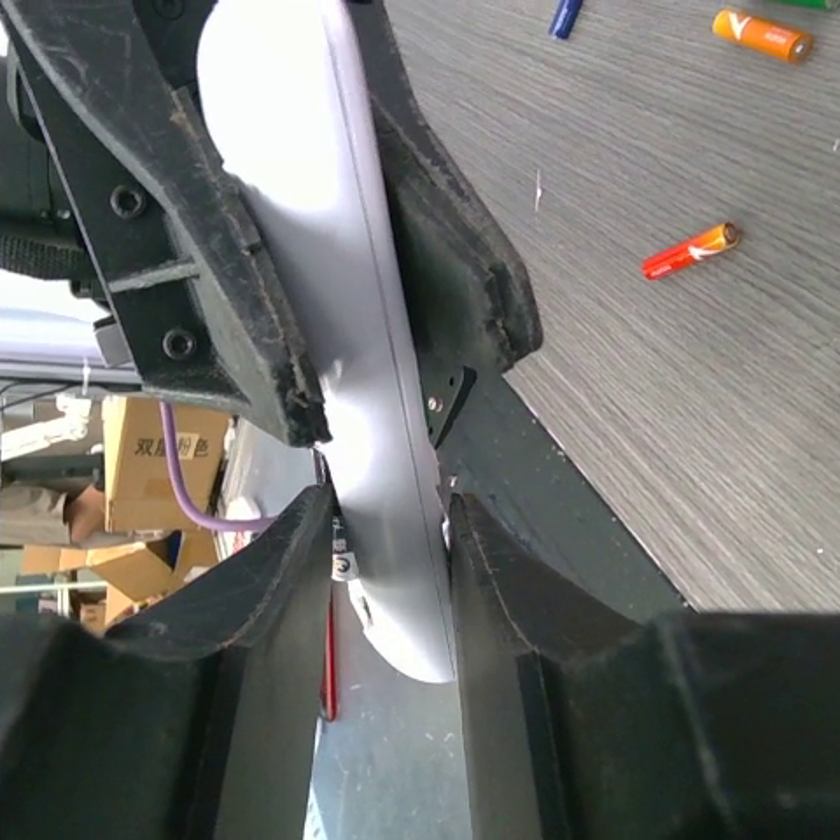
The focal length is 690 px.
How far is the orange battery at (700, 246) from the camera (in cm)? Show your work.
Real size: about 4.2 cm
Opposite edges: (645, 272), (737, 230)
Size in pixels = sqrt((737 - 645)^2 + (272 - 230)^2) = 101 px
Depth = focal length * real size / size in pixels = 690 * 4.2 / 101 = 28.7 cm
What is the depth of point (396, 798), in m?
0.493
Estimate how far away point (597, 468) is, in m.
0.336
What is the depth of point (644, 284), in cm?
31.3
